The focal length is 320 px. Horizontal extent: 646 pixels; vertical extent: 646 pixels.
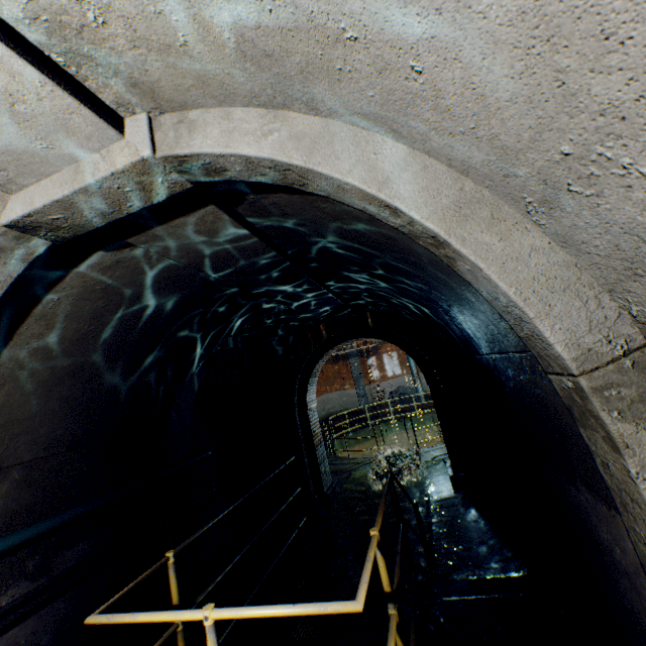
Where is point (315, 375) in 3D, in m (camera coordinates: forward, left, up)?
(9.13, 0.21, -1.50)

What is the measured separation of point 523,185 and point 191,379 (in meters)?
5.52

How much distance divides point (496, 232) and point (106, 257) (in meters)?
2.95

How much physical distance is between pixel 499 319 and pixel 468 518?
5.61m

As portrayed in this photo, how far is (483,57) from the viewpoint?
735mm

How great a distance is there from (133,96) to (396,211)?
52.9 inches

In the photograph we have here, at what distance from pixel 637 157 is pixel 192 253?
2.99 metres

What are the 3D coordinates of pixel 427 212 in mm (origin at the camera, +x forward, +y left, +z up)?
(1211, -392, 414)

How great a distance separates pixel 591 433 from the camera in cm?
112

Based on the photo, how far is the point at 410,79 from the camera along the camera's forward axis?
940 millimetres

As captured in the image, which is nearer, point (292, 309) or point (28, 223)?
point (28, 223)

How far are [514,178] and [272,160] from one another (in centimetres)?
98

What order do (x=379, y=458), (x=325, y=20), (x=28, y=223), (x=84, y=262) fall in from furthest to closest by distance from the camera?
(x=379, y=458), (x=84, y=262), (x=28, y=223), (x=325, y=20)

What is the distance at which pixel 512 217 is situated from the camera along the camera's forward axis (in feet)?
3.70

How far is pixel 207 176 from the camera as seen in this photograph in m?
1.77

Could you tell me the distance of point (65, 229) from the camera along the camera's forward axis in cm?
201

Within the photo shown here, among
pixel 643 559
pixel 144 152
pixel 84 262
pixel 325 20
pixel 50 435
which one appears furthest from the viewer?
pixel 50 435

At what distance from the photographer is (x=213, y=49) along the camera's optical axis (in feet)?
3.94

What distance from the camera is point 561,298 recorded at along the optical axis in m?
1.06

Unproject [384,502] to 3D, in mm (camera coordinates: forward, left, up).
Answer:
(2787, -527, -1546)

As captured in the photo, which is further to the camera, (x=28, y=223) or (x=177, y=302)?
(x=177, y=302)

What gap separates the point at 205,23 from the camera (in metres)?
1.10

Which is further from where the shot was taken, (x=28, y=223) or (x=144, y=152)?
(x=28, y=223)
